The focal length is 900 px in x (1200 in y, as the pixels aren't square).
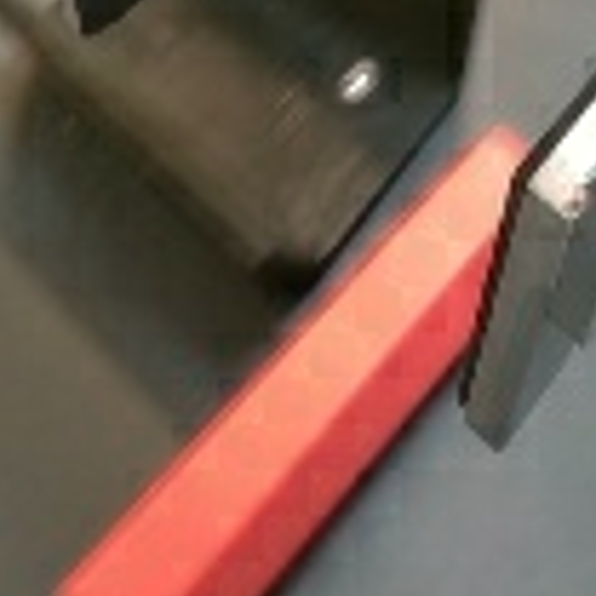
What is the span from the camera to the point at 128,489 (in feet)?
0.76

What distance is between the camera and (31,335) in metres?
0.25

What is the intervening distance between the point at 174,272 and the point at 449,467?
0.292 feet

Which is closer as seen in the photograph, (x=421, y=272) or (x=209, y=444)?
(x=209, y=444)

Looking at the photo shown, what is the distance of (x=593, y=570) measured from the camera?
0.753ft

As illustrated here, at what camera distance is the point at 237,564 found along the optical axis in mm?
198

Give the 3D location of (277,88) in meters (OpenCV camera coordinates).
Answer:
(-0.007, -0.050, 0.287)

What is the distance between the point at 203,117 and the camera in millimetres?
280

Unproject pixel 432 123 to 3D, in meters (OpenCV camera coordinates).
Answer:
(0.042, -0.041, 0.286)

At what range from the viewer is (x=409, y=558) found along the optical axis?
8.95 inches

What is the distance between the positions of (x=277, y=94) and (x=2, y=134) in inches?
3.48

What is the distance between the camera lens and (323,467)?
211 millimetres

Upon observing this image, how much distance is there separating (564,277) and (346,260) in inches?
6.22

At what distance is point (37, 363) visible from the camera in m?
0.25

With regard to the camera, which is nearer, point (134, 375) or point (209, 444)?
point (209, 444)

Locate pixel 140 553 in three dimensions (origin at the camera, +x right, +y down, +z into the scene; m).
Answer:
(-0.035, 0.042, 0.193)

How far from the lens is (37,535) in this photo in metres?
0.22

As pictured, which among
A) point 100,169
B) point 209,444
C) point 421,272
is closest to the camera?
point 209,444

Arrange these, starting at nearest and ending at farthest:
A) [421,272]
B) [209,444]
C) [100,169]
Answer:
[209,444], [421,272], [100,169]

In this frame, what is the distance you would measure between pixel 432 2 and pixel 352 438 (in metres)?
0.12

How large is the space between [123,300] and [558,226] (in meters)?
0.17

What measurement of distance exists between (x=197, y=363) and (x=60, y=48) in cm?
7.7
